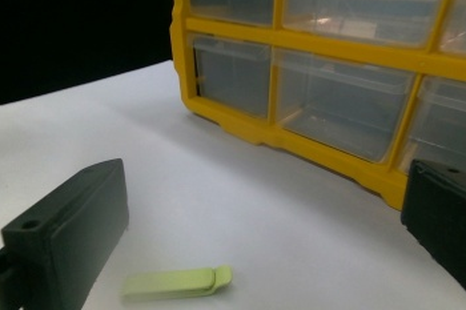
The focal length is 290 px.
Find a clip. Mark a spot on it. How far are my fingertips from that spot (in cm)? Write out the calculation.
Where the fingertips would meet: at (260, 172), depth: about 11.2 cm
Clip: at (177, 284), depth: about 17.0 cm
Forward = object depth - fingertip depth = 17.0 - 11.2 = 5.8 cm
Right of the fingertips: about -4.4 cm
Down from the fingertips: about 7.1 cm
Straight-line distance = sqrt(forward^2 + right^2 + down^2) = sqrt(5.8^2 + (-4.4)^2 + 7.1^2) = 10.2 cm
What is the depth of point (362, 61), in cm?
21.1
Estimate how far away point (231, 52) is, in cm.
28.8
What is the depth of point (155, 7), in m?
0.635
